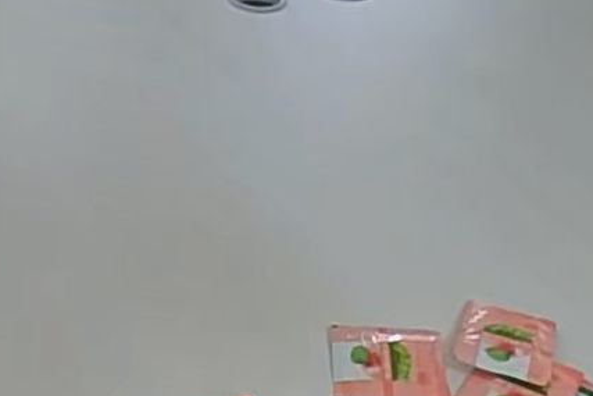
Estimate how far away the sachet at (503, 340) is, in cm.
59.5
